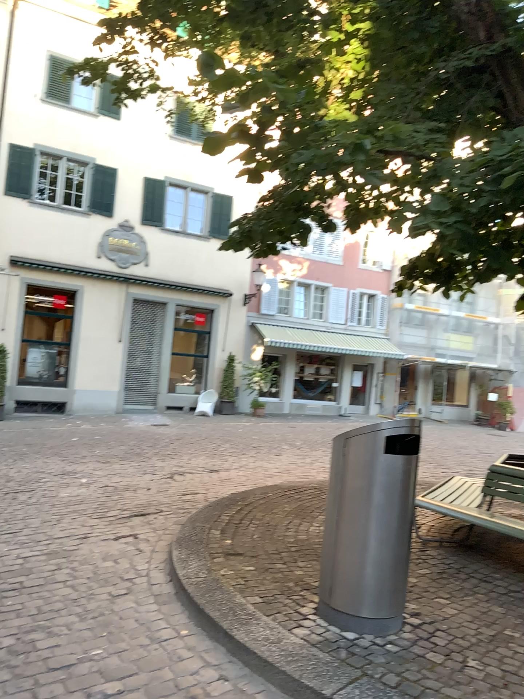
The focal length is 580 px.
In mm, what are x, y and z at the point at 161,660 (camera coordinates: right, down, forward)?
(-502, 1600, 2916)

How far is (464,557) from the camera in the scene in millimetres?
4473

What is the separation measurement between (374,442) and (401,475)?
0.75 ft

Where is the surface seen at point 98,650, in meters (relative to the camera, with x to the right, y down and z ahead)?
(-0.84, 1.59, 3.00)

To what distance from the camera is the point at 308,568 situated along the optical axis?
4.05m

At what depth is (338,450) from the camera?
10.8ft

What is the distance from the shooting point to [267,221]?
4449 millimetres

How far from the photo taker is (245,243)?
441 cm

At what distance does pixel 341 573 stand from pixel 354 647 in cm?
41

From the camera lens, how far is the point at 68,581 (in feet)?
12.6

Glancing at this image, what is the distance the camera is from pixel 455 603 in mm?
3594

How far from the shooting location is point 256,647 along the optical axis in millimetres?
2918

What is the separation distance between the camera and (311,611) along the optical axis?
3291mm

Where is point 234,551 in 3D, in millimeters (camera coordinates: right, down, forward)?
(-195, 1557, 4316)
